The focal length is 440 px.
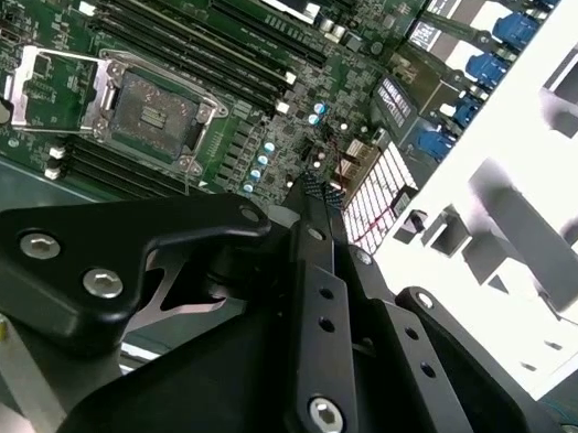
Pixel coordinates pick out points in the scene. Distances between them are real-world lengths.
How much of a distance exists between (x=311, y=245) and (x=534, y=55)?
132mm

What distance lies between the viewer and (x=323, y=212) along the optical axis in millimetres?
140

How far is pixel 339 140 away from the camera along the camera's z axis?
348 millimetres

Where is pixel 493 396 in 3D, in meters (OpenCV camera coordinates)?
(0.042, 0.037, 0.089)

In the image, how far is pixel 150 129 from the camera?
0.347 metres

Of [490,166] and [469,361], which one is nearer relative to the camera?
[469,361]

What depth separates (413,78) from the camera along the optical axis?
263 millimetres

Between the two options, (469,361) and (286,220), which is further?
(286,220)

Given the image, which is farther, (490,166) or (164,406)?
(490,166)

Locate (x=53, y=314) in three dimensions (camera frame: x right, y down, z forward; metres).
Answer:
(-0.037, 0.015, 0.066)

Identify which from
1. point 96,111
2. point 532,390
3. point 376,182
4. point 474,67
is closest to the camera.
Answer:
point 474,67

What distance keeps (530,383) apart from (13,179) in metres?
0.590

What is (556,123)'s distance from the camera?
35.9cm

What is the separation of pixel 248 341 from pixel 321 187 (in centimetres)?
8.7

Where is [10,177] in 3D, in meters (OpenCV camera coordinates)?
(-0.226, -0.031, 0.348)

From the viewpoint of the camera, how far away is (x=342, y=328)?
0.271 feet

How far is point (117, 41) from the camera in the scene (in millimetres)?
316

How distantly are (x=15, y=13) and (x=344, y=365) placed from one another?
353 mm

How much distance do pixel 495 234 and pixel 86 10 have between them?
14.96 inches

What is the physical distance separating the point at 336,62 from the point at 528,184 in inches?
8.03

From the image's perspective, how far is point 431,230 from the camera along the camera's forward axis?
374mm

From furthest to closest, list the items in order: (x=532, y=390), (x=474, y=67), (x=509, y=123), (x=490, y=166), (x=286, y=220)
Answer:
1. (x=532, y=390)
2. (x=490, y=166)
3. (x=474, y=67)
4. (x=509, y=123)
5. (x=286, y=220)

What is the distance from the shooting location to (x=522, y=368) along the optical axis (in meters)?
0.511
